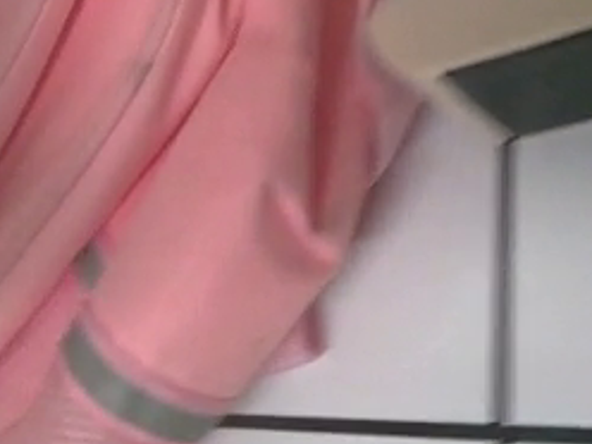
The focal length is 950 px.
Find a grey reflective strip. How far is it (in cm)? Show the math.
Pixel: (137, 407)
Opposite edges: (62, 348), (199, 440)
Apparent size = sqrt((199 - 62)^2 + (440 - 348)^2) = 165 px
True size ≈ 4.0 cm
Distance from the camera = focal length * true size / apparent size = 950 * 4.0 / 165 = 23.0 cm
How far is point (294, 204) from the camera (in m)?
0.215
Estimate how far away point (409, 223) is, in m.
0.243
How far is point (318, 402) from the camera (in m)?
0.245
